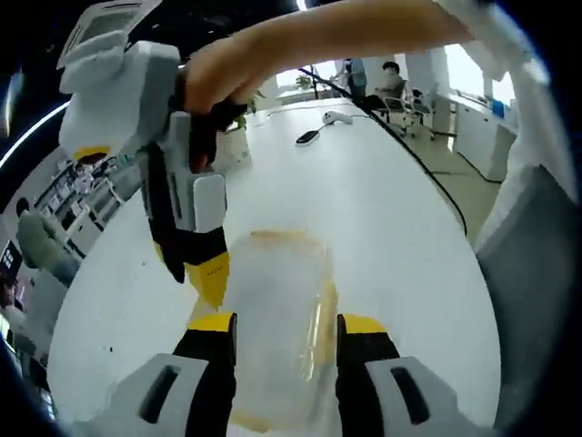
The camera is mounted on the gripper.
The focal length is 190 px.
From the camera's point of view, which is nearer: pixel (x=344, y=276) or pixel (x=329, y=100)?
Pixel (x=344, y=276).

